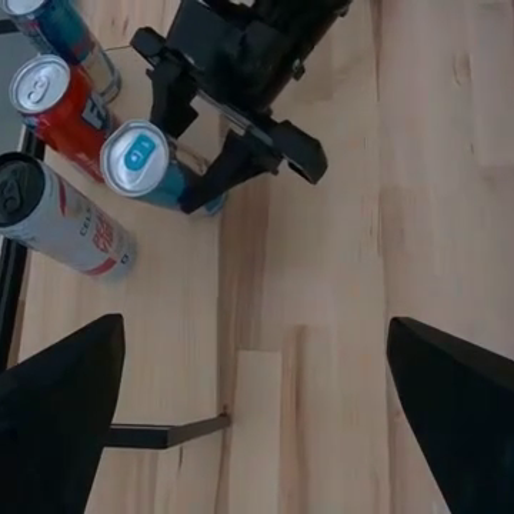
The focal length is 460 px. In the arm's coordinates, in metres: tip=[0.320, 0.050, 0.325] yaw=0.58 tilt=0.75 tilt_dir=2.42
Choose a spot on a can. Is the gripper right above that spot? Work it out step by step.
Can: at (66, 113)
Going straight down, the gripper lands at: (328, 414)
Error right in the image ≈ -0.185 m
Error up in the image ≈ 0.227 m
Image right, in the arm's axes = (cos(yaw), sin(yaw)) = (cos(0.58), sin(0.58)) = (0.836, 0.548)
Image up, in the arm's axes = (-sin(yaw), cos(yaw)) = (-0.548, 0.836)
Move = error right × image right + error up × image up = -0.185 × (0.836, 0.548) + 0.227 × (-0.548, 0.836) = (-0.279, 0.088) m
Target = tip + move = (0.320, 0.050) + (-0.279, 0.088) = (0.041, 0.138) m
Distance to move = √((-0.279)² + 0.088²) = 0.293 m
Lined up (within 0.02 m)? 0.293 ≥ 0.02, so no
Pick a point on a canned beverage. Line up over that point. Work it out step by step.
Canned beverage: at (27, 202)
Going straight down, the gripper lands at: (328, 414)
Error right in the image ≈ -0.177 m
Error up in the image ≈ 0.126 m
Image right, in the arm's axes = (cos(yaw), sin(yaw)) = (cos(0.58), sin(0.58)) = (0.836, 0.548)
Image up, in the arm's axes = (-sin(yaw), cos(yaw)) = (-0.548, 0.836)
Move = error right × image right + error up × image up = -0.177 × (0.836, 0.548) + 0.126 × (-0.548, 0.836) = (-0.217, 0.008) m
Target = tip + move = (0.320, 0.050) + (-0.217, 0.008) = (0.103, 0.058) m
Distance to move = √((-0.217)² + 0.008²) = 0.217 m
Already lined up (within 0.02 m)? 0.217 ≥ 0.02, so no
